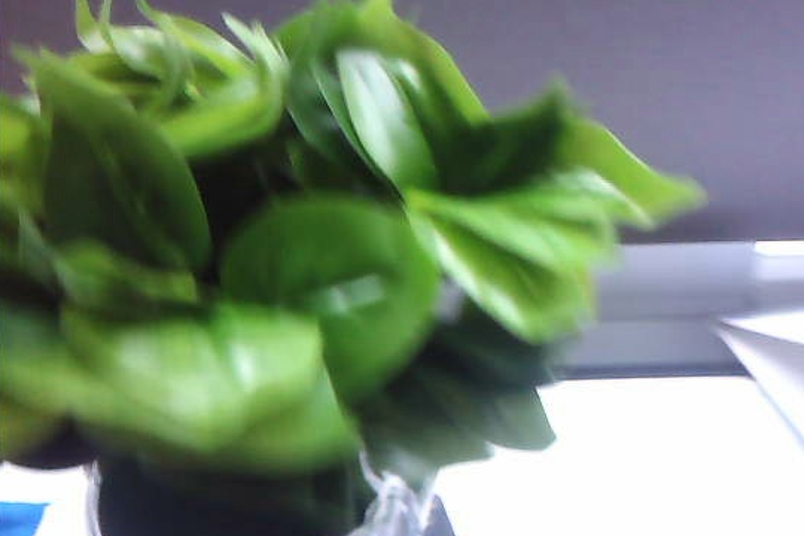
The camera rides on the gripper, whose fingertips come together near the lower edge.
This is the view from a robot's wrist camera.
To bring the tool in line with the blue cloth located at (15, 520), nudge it left.
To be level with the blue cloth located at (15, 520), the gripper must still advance 219 millimetres.
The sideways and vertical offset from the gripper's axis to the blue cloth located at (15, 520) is 284 millimetres to the left and 271 millimetres down.
